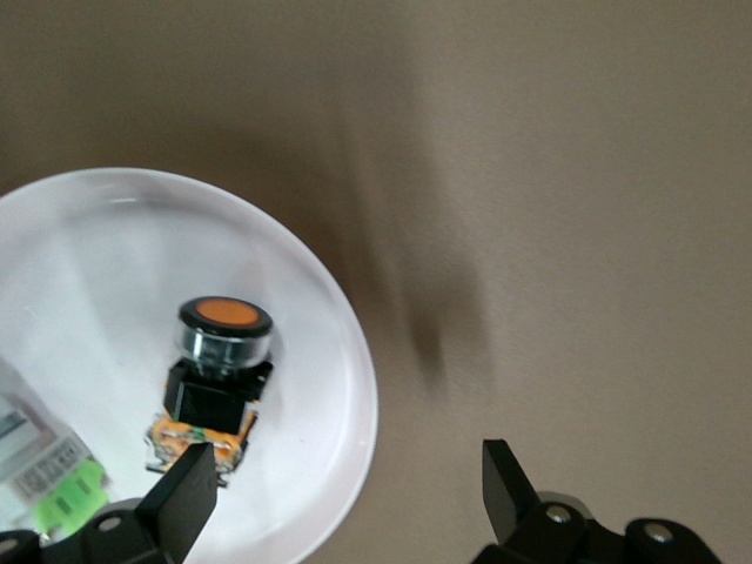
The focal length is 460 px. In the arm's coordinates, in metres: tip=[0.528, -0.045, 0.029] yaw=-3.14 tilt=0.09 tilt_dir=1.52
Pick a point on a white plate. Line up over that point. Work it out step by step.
White plate: at (108, 247)
Going straight down, the gripper lands at: (352, 411)
Gap right in the image ≈ -0.097 m
Gap up in the image ≈ 0.070 m
Image right, in the arm's axes = (cos(yaw), sin(yaw)) = (cos(-3.14), sin(-3.14)) = (-1.000, -0.002)
Image up, in the arm's axes = (-sin(yaw), cos(yaw)) = (0.002, -1.000)
Move = gap right × image right + gap up × image up = -0.097 × (-1.000, -0.002) + 0.070 × (0.002, -1.000) = (0.097, -0.070) m
Target = tip + move = (0.528, -0.045) + (0.097, -0.070) = (0.625, -0.115) m
Distance to move = √(0.097² + (-0.070)²) = 0.120 m
Lined up already (within 0.02 m)? 0.120 ≥ 0.02, so no
